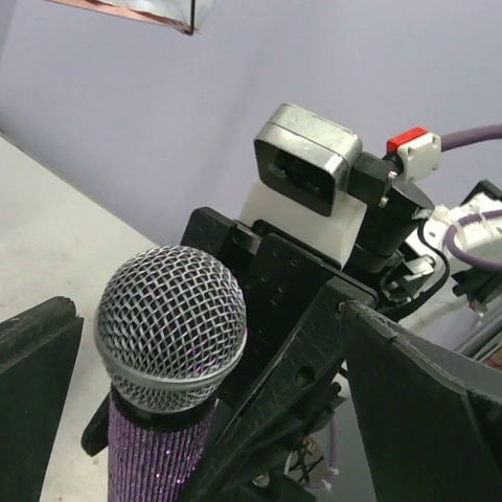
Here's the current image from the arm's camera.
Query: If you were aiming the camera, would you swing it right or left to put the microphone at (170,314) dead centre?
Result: left
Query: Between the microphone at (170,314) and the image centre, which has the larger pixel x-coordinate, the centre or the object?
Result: the centre
